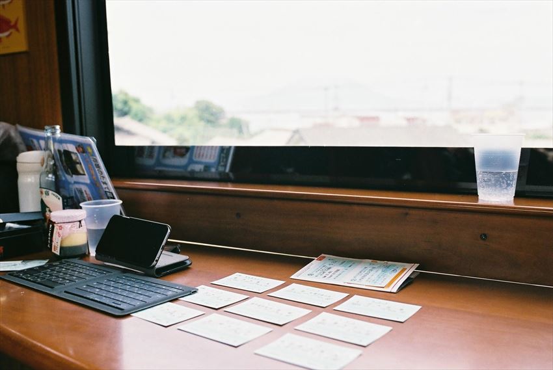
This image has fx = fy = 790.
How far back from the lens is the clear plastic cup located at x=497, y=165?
The clear plastic cup located at x=497, y=165 sits about 101.2 centimeters away.
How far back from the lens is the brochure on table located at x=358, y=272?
The brochure on table located at x=358, y=272 sits about 103.3 centimeters away.
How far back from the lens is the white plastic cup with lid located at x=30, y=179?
The white plastic cup with lid located at x=30, y=179 sits about 130.2 centimeters away.
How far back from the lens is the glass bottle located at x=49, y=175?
The glass bottle located at x=49, y=175 sits about 127.4 centimeters away.
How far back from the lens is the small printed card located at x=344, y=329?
The small printed card located at x=344, y=329 sits about 85.9 centimeters away.
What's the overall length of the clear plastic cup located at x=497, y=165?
It's 8.5 centimeters long.
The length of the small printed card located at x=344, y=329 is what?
About 9.9 centimeters, I think.
